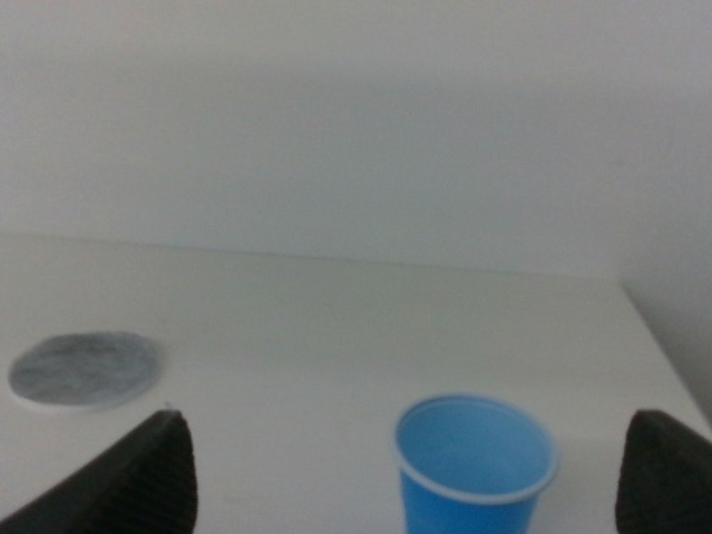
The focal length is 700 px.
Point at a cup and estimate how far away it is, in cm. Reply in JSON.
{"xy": [476, 452], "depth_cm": 32.8}
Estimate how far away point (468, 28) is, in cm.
56.7
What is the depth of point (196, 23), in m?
0.565
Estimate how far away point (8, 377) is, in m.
0.445
